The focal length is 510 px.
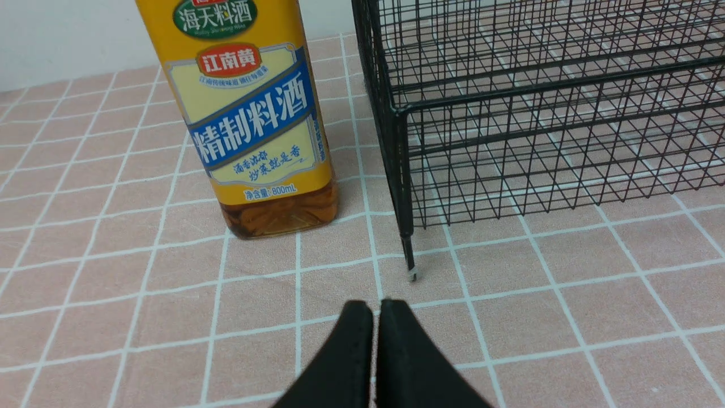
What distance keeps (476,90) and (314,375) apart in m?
0.446

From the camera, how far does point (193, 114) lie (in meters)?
0.315

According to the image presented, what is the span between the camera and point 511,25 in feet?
1.886

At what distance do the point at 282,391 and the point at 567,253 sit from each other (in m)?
0.204

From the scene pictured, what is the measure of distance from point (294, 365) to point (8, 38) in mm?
531

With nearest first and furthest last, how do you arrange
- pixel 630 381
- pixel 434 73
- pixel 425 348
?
pixel 425 348
pixel 630 381
pixel 434 73

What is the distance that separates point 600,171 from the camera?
39.2cm

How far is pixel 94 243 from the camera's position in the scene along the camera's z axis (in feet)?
1.333

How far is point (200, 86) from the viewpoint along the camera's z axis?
0.303 meters

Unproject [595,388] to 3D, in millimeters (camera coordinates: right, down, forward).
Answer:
(124, 96, 276)

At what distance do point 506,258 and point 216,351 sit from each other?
198 millimetres

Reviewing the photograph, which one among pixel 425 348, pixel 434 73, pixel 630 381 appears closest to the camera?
pixel 425 348

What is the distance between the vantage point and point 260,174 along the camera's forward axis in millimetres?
353

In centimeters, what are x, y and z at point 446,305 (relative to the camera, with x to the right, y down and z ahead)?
(5.2, 6.0, 32.2)

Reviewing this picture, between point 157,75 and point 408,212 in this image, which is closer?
point 408,212

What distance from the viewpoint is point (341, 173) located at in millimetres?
439

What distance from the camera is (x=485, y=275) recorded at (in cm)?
33.5

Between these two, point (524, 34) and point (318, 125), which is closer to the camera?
point (318, 125)

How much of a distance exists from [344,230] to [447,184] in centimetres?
8.5

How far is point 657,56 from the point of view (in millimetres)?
499

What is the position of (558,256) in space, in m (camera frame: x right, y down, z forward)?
(0.129, 0.031, 0.342)

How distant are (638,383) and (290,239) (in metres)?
0.242
